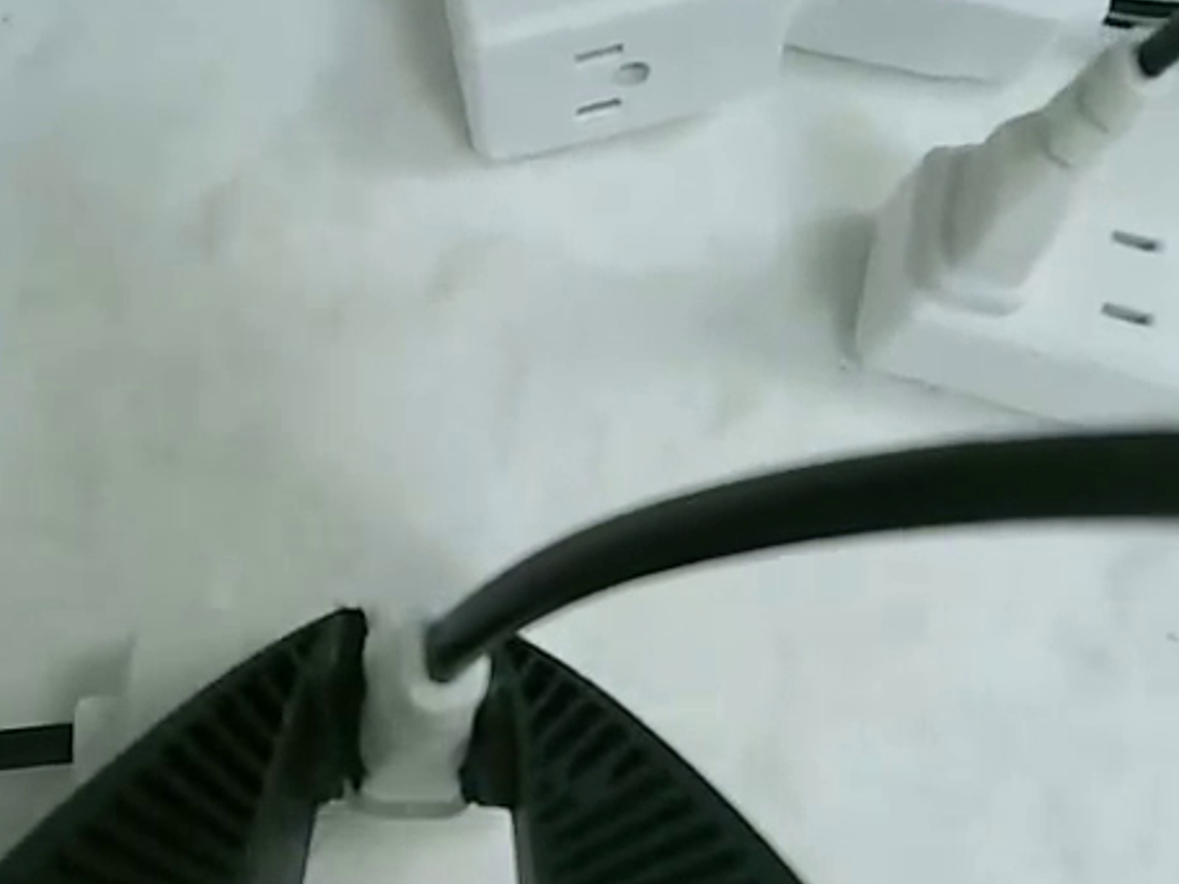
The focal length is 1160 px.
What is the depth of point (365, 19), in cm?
19.6
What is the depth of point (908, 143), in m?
0.193
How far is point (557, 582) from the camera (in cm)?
9.6
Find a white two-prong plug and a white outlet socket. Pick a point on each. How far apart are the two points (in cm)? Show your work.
White two-prong plug: pixel (409, 730), depth ≈ 12.4 cm
White outlet socket: pixel (616, 14), depth ≈ 16.2 cm
Gap in the image plane ≈ 9.6 cm
Depth gap = 16.2 − 12.4 = 3.8 cm
Straight-line distance = √(gap in the image plane² + depth gap²) = √(9.6² + 3.8²) = 10.3 cm
